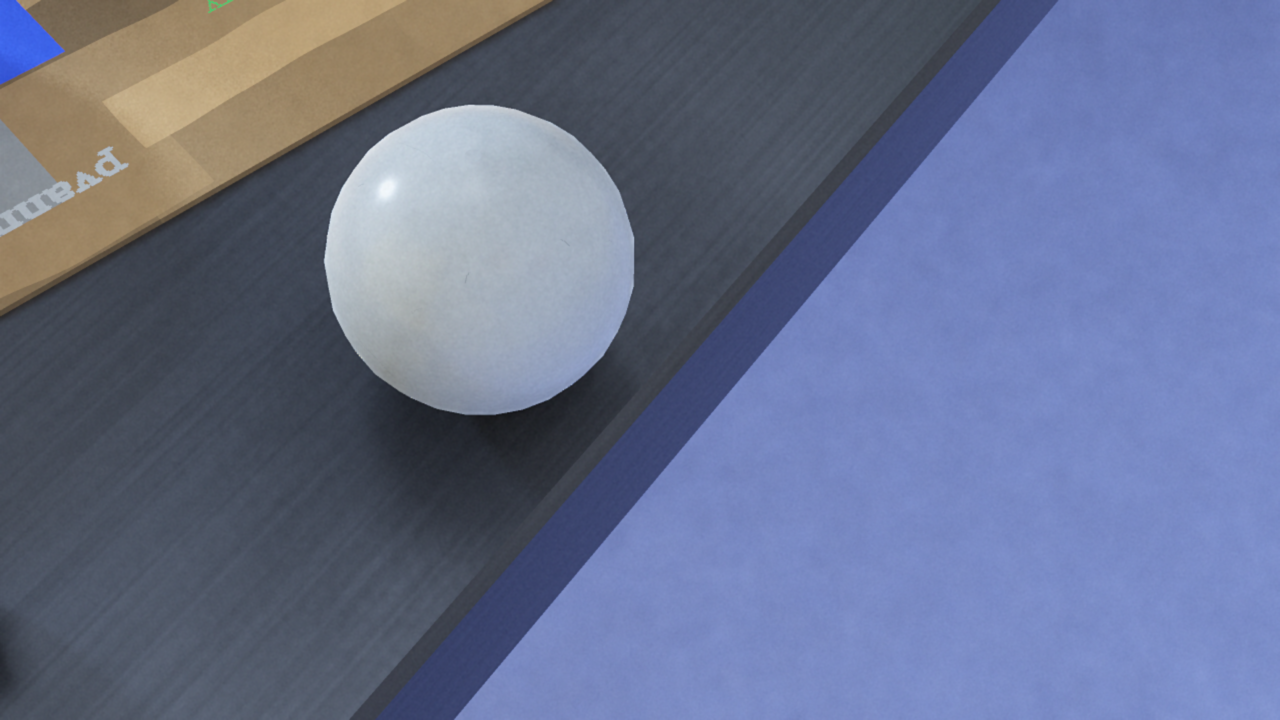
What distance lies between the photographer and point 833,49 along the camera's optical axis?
0.979ft

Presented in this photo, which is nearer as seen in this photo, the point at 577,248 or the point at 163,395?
the point at 577,248

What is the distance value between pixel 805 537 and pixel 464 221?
35.49 inches

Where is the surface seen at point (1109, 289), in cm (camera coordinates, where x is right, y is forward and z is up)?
(33.3, 122.8, 5.0)

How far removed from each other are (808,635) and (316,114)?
0.820 meters

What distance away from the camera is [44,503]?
0.793 feet

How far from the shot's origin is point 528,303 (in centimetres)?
22.3

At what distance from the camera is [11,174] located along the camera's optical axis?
27.6cm

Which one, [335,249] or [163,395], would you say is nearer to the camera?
[335,249]

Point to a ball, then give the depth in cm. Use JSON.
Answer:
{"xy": [480, 259], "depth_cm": 22.0}

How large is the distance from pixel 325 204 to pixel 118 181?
0.109 feet

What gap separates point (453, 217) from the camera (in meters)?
0.221

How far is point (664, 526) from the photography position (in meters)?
1.105

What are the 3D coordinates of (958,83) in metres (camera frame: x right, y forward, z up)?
(0.058, 0.313, 0.050)

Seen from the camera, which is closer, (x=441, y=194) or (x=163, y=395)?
(x=441, y=194)

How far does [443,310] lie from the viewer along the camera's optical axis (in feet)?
0.727

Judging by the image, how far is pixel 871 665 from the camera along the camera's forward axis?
105.2 cm

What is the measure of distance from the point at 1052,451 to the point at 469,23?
35.74 inches
